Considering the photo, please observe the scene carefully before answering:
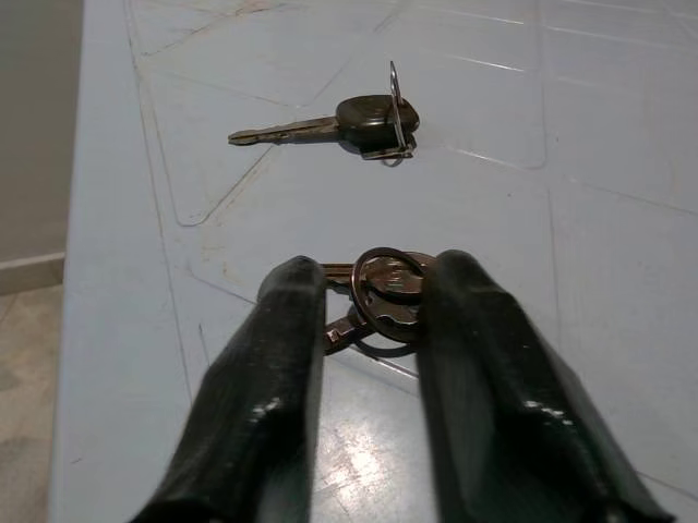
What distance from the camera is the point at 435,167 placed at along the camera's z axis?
0.17 metres

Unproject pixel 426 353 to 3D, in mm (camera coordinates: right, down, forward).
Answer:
(20, 25, 108)

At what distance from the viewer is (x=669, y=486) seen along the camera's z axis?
0.09 m

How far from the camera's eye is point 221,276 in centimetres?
12.3

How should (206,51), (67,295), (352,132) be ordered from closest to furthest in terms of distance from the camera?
(67,295), (352,132), (206,51)

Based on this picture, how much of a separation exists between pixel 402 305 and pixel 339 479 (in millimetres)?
46

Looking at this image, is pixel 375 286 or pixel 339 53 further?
pixel 339 53

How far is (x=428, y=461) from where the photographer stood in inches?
3.53

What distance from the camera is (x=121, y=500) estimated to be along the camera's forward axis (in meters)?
0.08

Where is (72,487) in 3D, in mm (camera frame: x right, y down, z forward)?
(-51, 44, 82)

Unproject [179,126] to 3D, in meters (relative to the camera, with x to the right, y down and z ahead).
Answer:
(-0.067, -0.051, 0.179)

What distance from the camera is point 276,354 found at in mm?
67

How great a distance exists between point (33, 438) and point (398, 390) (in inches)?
38.40

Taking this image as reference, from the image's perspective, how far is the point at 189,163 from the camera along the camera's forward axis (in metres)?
0.16

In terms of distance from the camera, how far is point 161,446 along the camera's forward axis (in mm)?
89

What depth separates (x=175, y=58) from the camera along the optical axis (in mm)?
232

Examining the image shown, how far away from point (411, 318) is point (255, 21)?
24.9 cm

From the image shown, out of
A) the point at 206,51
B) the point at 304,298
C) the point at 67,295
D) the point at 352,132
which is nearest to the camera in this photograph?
the point at 304,298

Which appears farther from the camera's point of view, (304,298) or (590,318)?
(590,318)

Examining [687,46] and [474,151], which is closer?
[474,151]

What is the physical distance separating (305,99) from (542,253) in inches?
4.77

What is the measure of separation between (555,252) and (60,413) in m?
0.14

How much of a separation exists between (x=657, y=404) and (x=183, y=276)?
12.3 cm
